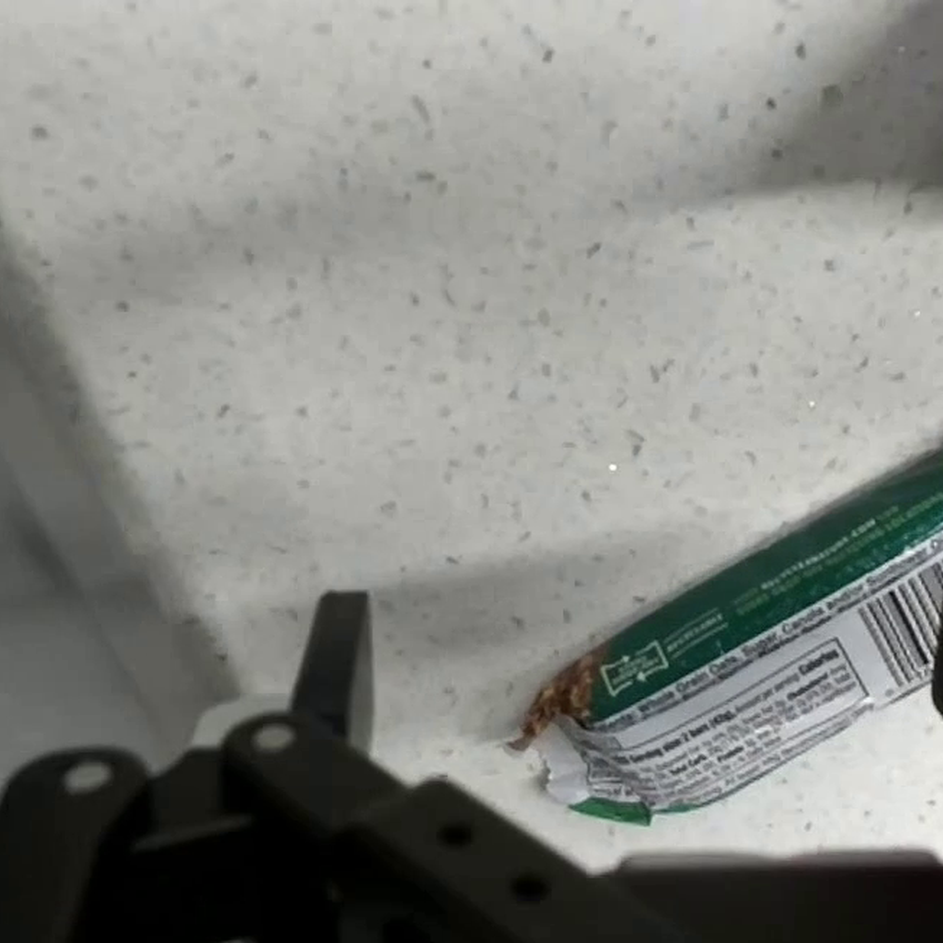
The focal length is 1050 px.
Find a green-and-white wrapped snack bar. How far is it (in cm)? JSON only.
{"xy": [780, 637], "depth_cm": 21.5}
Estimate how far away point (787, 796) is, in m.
0.269
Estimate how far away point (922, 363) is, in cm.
21.5
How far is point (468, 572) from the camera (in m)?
0.229
